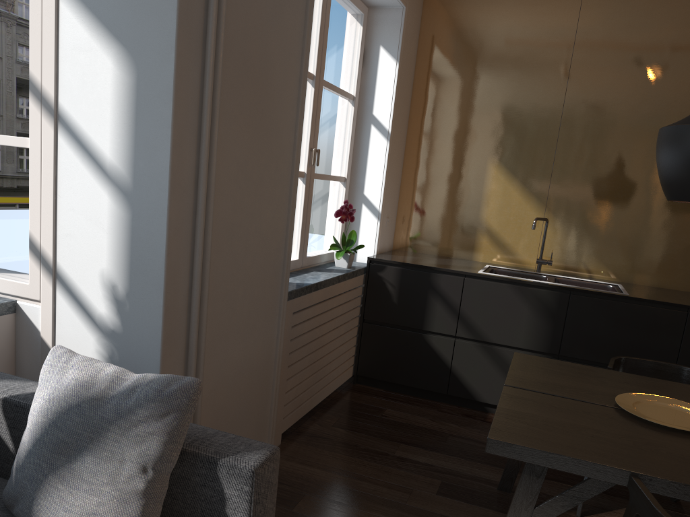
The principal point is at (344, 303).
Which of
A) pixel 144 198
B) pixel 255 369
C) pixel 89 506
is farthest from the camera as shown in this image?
pixel 255 369

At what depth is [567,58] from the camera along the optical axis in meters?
3.98

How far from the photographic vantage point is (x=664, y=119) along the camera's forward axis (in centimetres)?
384

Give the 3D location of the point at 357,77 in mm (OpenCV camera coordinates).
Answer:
(82, -1487, 3914)

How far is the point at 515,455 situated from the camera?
1.70 metres

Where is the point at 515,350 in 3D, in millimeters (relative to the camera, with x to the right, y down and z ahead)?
(1061, 294, 3717)

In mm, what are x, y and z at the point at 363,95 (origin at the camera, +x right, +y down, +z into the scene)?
(124, -1393, 4000)

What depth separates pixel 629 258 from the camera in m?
4.04

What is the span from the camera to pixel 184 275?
2024mm

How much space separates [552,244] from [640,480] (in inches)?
112

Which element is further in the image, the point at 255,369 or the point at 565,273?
the point at 565,273

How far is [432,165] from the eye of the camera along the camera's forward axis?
4385 mm

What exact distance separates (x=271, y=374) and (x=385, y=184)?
1.80 metres

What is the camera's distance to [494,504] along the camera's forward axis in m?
2.71

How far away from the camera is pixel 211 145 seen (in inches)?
78.8

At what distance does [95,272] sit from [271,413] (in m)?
1.20

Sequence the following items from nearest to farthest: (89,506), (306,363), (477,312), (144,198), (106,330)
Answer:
(89,506) < (144,198) < (106,330) < (306,363) < (477,312)

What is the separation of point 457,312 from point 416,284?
0.32 metres

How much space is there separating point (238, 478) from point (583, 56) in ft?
12.2

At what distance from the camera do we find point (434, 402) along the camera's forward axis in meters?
3.92

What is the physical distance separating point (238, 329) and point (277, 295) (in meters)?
0.36

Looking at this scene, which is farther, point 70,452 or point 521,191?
point 521,191

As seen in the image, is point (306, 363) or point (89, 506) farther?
point (306, 363)
